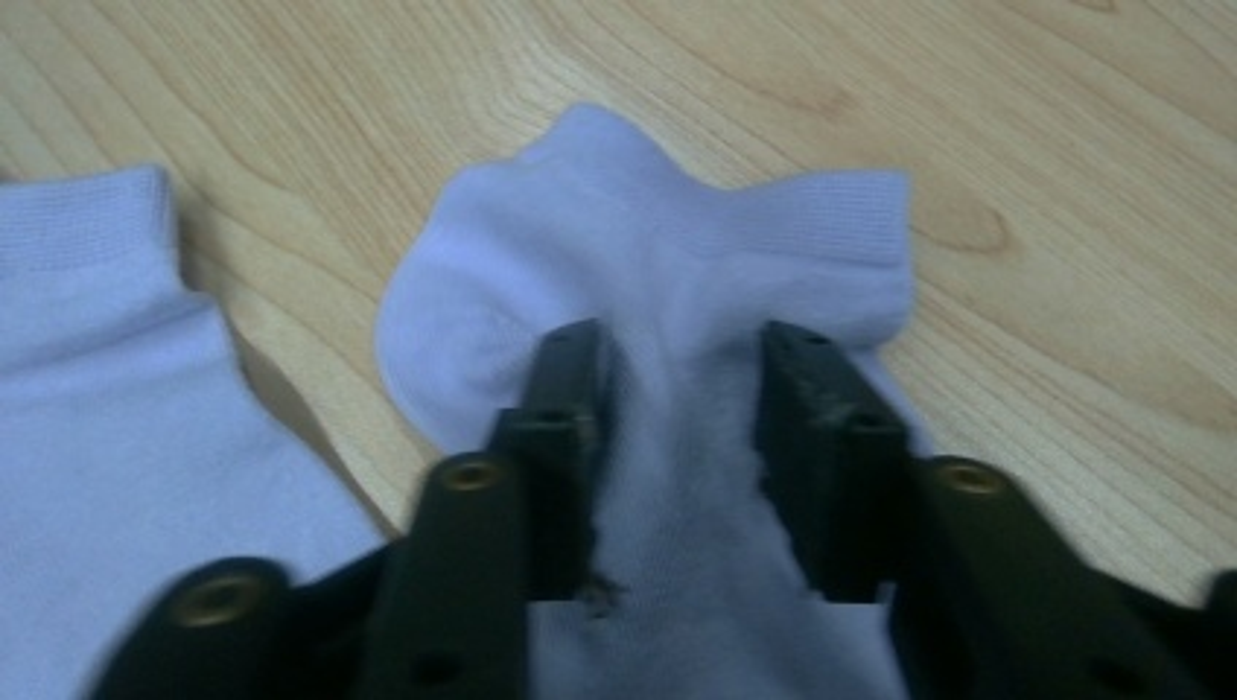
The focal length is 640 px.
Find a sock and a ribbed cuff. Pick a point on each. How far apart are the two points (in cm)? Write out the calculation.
Sock: pixel (579, 234), depth ≈ 10.2 cm
Ribbed cuff: pixel (80, 223), depth ≈ 11.3 cm
Gap across the image ≈ 9.0 cm
Depth gap = 11.3 - 10.2 = 1.1 cm
Total distance = sqrt(gap across the image^2 + depth gap^2) = sqrt(9.0^2 + 1.1^2) = 9.1 cm
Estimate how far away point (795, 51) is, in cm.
13.5
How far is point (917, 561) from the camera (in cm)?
6.5
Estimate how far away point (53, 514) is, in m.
0.105
